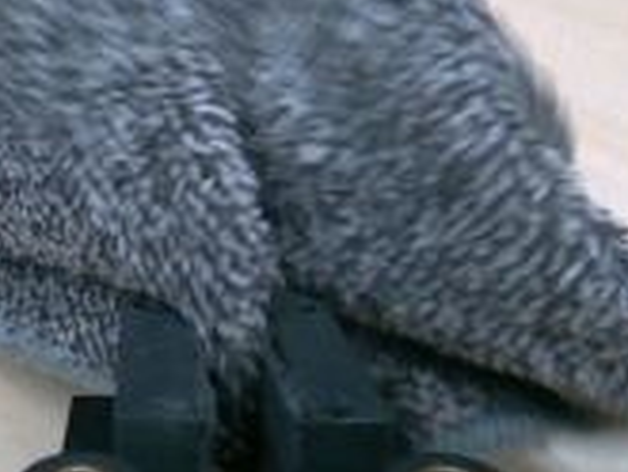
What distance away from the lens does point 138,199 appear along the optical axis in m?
0.127

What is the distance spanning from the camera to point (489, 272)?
120mm

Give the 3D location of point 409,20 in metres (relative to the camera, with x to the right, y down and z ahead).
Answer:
(0.017, -0.040, 0.167)

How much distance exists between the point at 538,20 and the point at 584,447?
0.371ft

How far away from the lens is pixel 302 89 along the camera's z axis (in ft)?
0.524

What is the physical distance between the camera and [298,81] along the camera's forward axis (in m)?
0.162

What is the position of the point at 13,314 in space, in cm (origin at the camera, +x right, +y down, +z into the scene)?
(-5.8, 1.5, 15.2)

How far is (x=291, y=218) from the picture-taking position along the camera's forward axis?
14.0cm

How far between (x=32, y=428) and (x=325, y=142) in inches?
2.98

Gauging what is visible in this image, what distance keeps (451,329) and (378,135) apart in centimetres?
3.9

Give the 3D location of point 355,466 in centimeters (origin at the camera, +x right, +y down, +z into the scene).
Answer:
(0.4, 2.1, 7.8)

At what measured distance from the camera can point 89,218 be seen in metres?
0.130

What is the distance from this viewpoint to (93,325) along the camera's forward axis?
0.144 m

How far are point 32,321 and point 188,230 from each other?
51 millimetres

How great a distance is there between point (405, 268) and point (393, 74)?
0.142ft

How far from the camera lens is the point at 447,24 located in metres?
0.165

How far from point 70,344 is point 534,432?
7.8 centimetres

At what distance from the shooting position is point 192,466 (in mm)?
77
